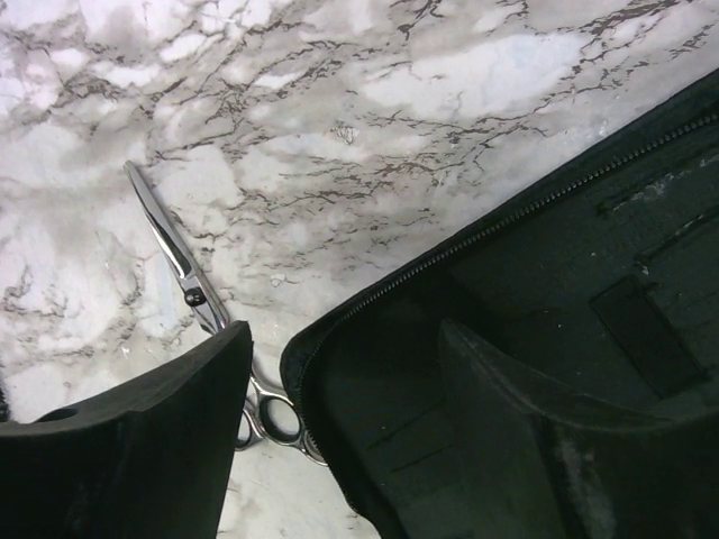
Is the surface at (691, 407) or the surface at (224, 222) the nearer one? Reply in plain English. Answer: Looks like the surface at (691, 407).
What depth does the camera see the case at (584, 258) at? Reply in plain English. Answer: Somewhere near 14.1 cm.
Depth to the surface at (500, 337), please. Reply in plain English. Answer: Estimated at 15.5 cm.
